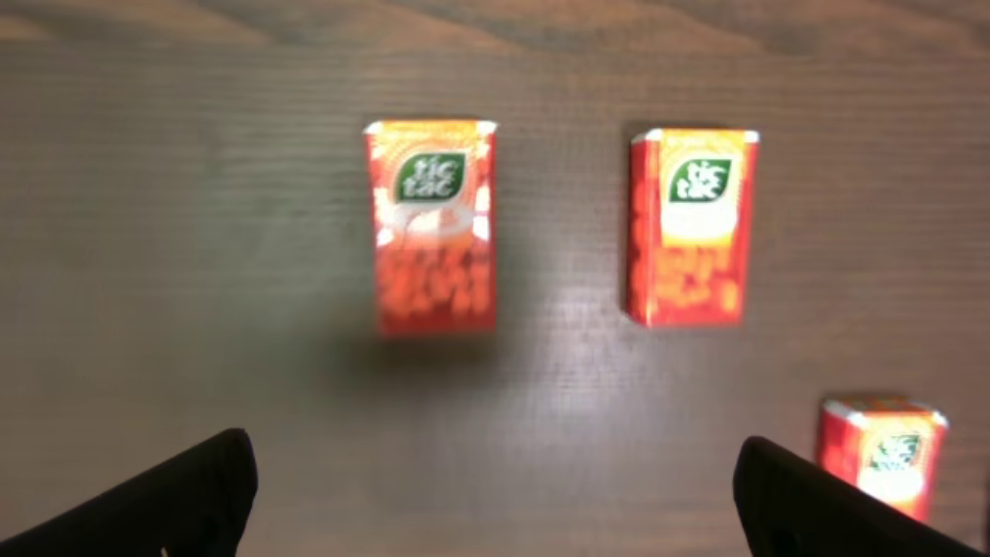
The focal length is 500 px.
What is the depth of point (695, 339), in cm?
18.4
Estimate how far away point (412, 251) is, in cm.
15.8
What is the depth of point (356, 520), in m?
0.176
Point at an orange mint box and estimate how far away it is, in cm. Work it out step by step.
Position in the image: (430, 155)
Endpoints: (430, 121), (430, 331)
Apparent size = 331 - 121 = 210 px
Real size: about 6.6 cm
Depth = focal length * real size / apparent size = 500 * 6.6 / 210 = 15.7 cm
